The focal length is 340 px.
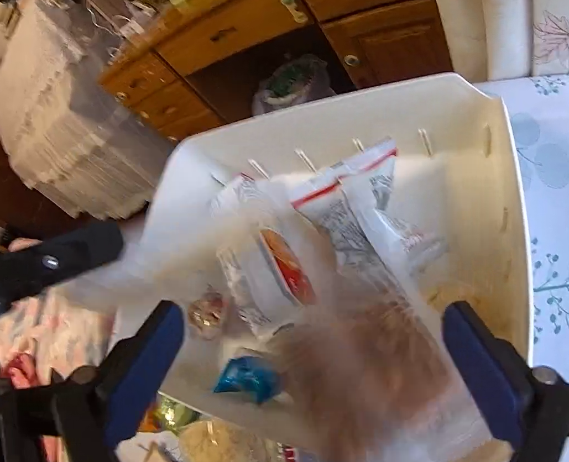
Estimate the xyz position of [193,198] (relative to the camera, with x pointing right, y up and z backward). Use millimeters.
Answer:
(-99, 34, -357)

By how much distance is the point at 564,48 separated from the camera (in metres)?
0.190

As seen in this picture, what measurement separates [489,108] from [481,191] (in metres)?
0.070

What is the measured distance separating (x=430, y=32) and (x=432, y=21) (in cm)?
3.3

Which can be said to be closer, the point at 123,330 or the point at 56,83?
the point at 123,330

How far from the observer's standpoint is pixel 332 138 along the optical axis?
289 millimetres

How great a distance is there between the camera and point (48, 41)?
3.051 feet

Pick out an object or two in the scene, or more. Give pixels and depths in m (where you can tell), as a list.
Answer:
- clear biscuit bag (367,369)
- blue candy (249,375): 0.248 m

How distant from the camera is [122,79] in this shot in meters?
1.005

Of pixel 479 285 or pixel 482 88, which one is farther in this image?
pixel 482 88

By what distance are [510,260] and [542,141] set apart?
0.420 ft

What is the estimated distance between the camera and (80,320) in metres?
0.713

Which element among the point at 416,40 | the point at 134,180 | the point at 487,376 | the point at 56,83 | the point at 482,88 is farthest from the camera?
the point at 134,180

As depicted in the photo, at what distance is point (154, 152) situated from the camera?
136.5 cm

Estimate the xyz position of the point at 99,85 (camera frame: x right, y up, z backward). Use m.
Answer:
(-0.753, 0.559, -1.116)

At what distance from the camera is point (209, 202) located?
374mm

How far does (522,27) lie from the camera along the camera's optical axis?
195 mm

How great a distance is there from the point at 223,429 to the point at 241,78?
1.197m
